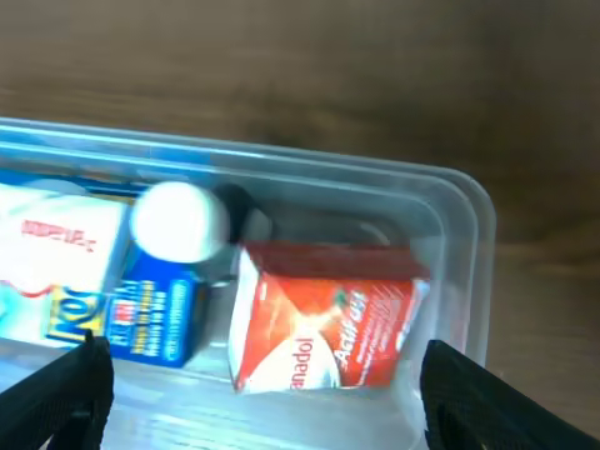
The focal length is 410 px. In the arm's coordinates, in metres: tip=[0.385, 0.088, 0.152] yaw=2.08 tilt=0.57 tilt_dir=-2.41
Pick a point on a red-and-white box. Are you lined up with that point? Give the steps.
Red-and-white box: pixel (326, 313)
Spot straight below the gripper: (295, 325)
Error right in the picture ≈ 0.014 m
Error up in the picture ≈ 0.006 m
Picture right, in the arm's axes = (cos(yaw), sin(yaw)) = (cos(2.08), sin(2.08)) = (-0.487, 0.873)
Picture up, in the arm's axes = (-sin(yaw), cos(yaw)) = (-0.873, -0.487)
Move = error right × picture right + error up × picture up = 0.014 × (-0.487, 0.873) + 0.006 × (-0.873, -0.487) = (-0.012, 0.009) m
New position = tip + move = (0.385, 0.088) + (-0.012, 0.009) = (0.373, 0.097) m
Length of the move = √((-0.012)² + 0.009²) = 0.015 m
Lined up (within 0.02 m)? 0.015 < 0.02, so yes
